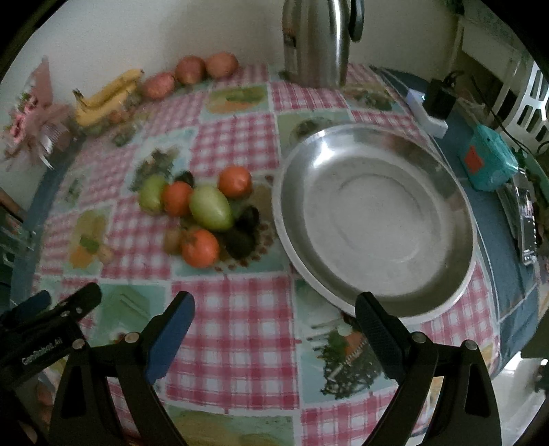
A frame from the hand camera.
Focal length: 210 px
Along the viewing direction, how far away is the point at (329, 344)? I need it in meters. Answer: 0.159 m
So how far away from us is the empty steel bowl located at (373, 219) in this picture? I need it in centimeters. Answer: 20.6 cm
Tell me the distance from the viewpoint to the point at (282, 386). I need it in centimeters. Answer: 14.4 cm
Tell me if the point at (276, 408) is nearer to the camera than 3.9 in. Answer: no
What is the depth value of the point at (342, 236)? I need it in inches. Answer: 7.9 in
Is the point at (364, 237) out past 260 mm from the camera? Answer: no
